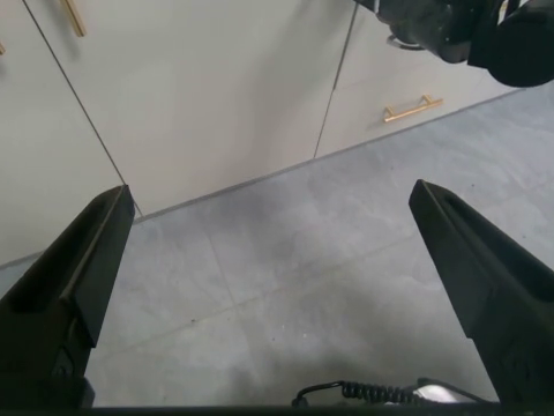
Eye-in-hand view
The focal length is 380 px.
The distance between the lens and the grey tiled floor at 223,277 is 33 in.
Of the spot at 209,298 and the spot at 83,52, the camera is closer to the spot at 83,52.
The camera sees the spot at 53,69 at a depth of 16 in.
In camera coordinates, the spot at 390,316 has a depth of 32 in.
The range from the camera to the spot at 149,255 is 33 in.
